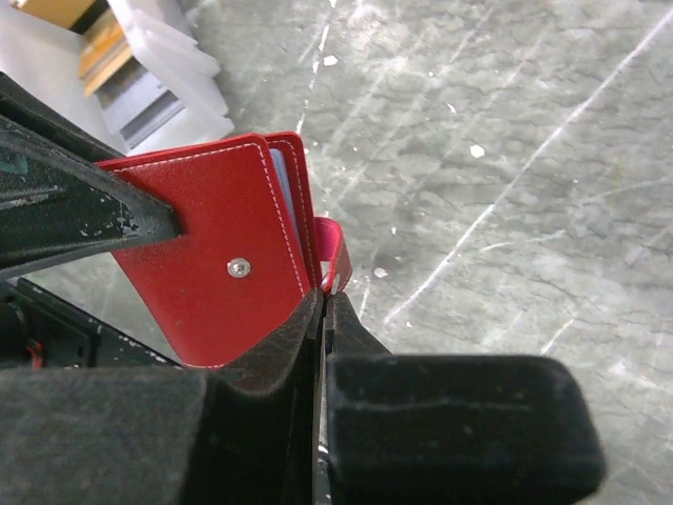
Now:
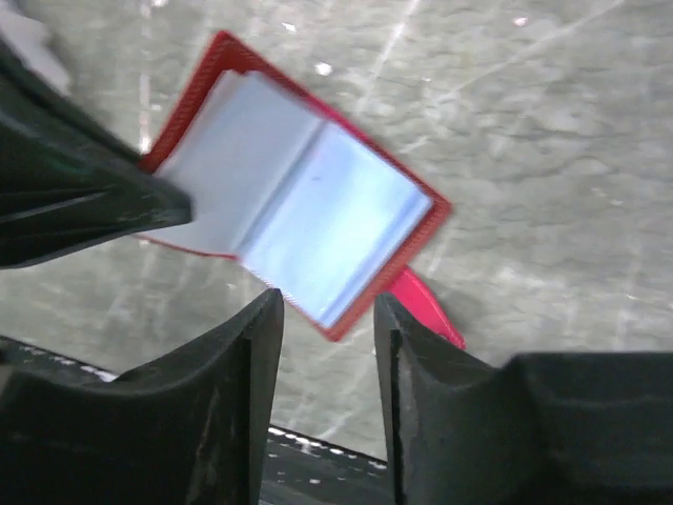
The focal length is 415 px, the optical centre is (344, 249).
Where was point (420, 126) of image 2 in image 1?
[559, 221]
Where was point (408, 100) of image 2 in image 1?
[553, 195]
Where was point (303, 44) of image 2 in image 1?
[461, 125]
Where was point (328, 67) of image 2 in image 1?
[481, 151]
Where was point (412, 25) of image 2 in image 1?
[571, 131]
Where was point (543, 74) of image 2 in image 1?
out of view
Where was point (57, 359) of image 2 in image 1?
[149, 355]
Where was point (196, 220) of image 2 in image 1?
moved
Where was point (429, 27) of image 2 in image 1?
[587, 136]
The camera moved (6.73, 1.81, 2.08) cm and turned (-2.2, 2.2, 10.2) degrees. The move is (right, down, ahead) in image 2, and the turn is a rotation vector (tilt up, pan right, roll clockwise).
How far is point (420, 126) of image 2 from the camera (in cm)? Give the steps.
Match in image 1: (559, 221)
Lens distortion: small
Corrected for the turn = (559, 221) rotated by (2.2, -2.2, -10.2) degrees = (531, 170)
Parallax in x = 531 - 420 = 111 px
Pixels from centre = 531 - 344 = 187 px
Depth = (focal length * move right - pixels from centre * move ahead) / parallax = (415 * 6.73 - 187 * 2.08) / 111 = (2792.95 - 388.96) / 111 = 2403.99 / 111 = 21.7 cm
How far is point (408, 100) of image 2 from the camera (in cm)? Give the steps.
Match in image 1: (553, 195)
Lens distortion: small
Corrected for the turn = (553, 195) rotated by (2.2, -2.2, -10.2) degrees = (521, 145)
Parallax in x = 521 - 408 = 113 px
Pixels from centre = 521 - 344 = 177 px
Depth = (focal length * move right - pixels from centre * move ahead) / parallax = (415 * 6.73 - 177 * 2.08) / 113 = (2792.95 - 368.16) / 113 = 2424.79 / 113 = 21.5 cm
